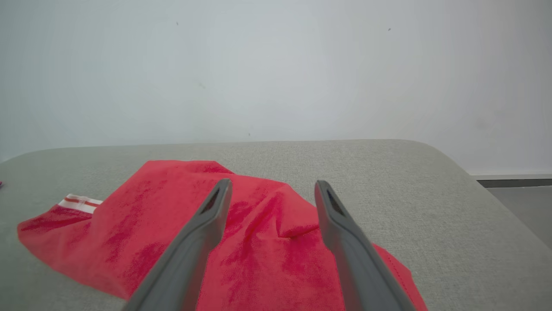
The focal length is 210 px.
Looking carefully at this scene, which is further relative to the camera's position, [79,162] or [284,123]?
[284,123]

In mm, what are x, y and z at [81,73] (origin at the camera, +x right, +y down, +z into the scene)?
(-613, -257, 647)

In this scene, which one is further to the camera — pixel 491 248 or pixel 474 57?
pixel 474 57

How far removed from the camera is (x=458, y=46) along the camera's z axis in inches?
22.08

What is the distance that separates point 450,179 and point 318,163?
211 millimetres

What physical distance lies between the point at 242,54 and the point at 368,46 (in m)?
0.349

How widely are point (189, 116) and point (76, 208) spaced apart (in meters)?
0.519

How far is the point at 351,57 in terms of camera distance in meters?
0.589

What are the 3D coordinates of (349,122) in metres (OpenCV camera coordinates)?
(0.243, -0.105, 0.691)

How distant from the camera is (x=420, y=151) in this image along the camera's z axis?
0.419 meters

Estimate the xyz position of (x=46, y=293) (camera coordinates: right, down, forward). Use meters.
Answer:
(-0.231, 0.140, 0.198)

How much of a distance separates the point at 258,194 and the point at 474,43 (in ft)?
2.430

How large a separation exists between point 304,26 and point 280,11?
0.070m

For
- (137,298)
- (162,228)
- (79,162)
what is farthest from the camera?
(79,162)

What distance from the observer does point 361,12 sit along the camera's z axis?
53.4cm

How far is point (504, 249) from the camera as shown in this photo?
0.722 feet

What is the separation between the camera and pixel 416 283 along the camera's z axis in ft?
0.636

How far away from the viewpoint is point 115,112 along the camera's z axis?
71.2 centimetres

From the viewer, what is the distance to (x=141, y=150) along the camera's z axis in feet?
1.501

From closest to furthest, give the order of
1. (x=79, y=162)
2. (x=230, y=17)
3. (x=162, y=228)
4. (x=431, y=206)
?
(x=162, y=228) → (x=431, y=206) → (x=79, y=162) → (x=230, y=17)

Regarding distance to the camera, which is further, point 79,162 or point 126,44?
point 126,44

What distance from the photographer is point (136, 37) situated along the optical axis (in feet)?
1.927

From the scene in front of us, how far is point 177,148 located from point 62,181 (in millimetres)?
201
